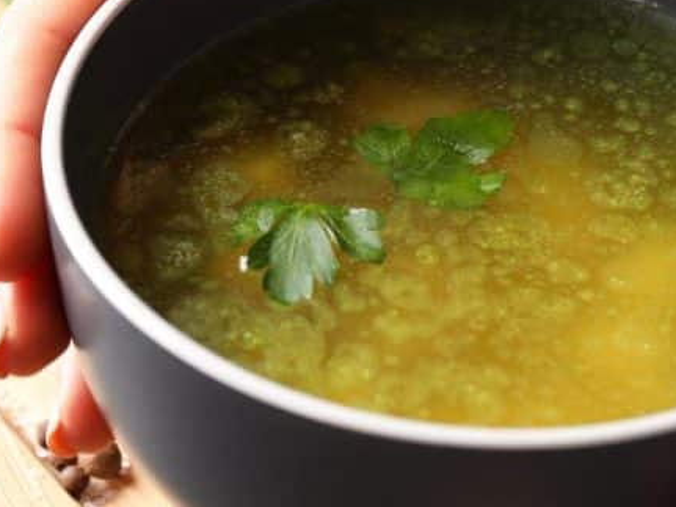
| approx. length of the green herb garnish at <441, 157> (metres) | 0.027 |
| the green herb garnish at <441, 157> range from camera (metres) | 0.456 |
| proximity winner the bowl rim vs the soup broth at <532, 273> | bowl rim |
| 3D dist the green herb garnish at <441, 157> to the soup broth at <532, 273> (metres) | 0.034 |
